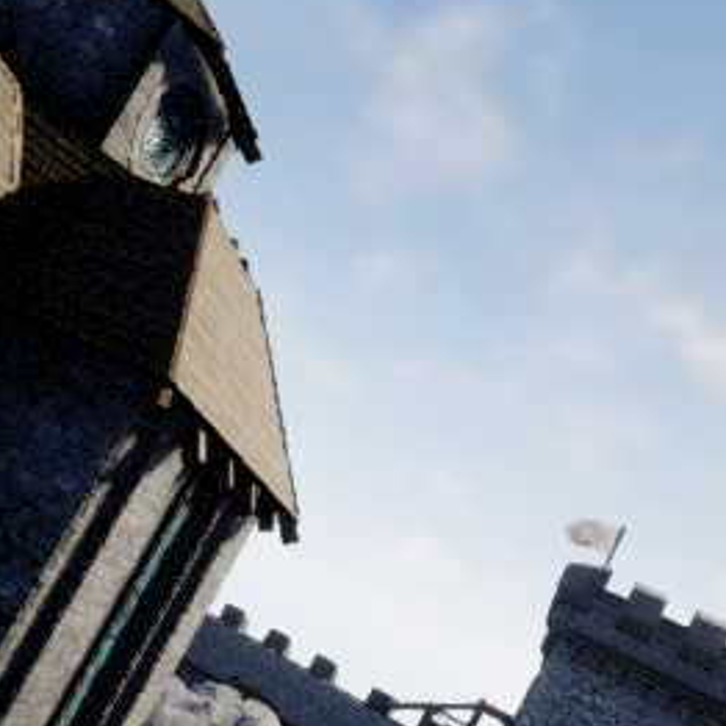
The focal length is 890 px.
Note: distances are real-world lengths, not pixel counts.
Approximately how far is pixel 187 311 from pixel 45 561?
3.62 meters

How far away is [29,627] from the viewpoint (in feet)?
33.5

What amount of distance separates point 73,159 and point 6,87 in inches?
53.5

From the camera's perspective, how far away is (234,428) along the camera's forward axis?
12.9 meters

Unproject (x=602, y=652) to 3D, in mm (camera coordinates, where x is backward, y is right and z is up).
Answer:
(-38728, 9970, -12503)

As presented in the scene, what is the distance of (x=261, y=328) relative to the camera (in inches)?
636

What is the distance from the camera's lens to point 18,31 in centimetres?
1408

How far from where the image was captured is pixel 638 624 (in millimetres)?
38548

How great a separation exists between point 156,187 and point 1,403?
177 inches

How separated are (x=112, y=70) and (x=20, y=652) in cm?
930

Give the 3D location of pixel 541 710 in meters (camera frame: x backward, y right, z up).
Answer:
(-38.43, 7.52, -15.11)

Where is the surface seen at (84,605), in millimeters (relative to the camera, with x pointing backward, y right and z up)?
(-10885, -3640, -3173)

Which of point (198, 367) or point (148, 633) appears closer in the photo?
point (198, 367)

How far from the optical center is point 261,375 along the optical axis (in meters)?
15.5

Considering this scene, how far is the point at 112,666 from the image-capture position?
13073mm

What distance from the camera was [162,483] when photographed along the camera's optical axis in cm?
1165

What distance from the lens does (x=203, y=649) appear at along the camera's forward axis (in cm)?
4430

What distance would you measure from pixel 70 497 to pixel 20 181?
498 centimetres

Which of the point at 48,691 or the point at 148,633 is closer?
the point at 48,691

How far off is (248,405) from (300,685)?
32777 mm
